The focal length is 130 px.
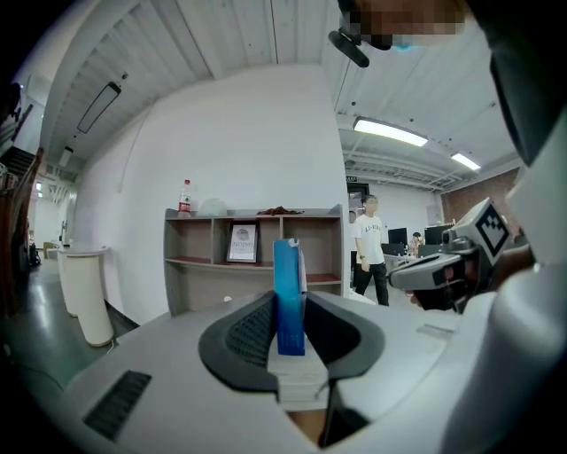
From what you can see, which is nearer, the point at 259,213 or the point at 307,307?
the point at 307,307

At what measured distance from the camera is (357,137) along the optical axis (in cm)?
189.8

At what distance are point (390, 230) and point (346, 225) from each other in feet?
9.573

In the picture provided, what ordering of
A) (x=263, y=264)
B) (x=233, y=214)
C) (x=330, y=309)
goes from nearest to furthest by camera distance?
(x=330, y=309), (x=263, y=264), (x=233, y=214)

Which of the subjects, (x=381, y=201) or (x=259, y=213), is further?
(x=381, y=201)

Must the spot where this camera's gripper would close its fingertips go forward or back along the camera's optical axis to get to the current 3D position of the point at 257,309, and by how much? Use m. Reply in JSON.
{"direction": "back", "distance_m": 0.028}

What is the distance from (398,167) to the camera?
2.338 meters

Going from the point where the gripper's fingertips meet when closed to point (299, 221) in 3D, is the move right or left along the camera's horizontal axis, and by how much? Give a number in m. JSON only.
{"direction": "right", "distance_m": 0.059}

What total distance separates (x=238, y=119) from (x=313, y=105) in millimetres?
529

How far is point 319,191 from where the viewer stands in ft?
2.239

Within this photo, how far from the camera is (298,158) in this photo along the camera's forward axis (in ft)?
2.305

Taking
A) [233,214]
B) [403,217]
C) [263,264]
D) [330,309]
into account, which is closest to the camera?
[330,309]

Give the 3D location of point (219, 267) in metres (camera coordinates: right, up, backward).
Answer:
(-0.289, -0.179, -0.539)

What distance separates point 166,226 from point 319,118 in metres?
1.128

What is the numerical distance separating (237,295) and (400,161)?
3715mm

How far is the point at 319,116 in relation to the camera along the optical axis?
73.3 centimetres

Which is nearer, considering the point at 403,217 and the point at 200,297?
the point at 200,297

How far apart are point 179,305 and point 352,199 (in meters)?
3.744

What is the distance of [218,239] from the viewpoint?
23.39 inches

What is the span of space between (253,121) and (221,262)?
89.1cm

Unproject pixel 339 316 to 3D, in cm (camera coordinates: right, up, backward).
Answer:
(3.2, -5.2, -6.6)

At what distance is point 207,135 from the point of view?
2.461 feet

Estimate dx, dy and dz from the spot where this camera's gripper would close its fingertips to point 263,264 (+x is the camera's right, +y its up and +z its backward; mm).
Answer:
(-106, -118, -475)

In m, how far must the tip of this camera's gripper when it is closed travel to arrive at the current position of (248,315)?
0.048

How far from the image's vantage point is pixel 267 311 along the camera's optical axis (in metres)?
0.090

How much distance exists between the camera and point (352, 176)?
2.647 m

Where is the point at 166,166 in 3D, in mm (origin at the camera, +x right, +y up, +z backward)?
(-881, 448, -745)
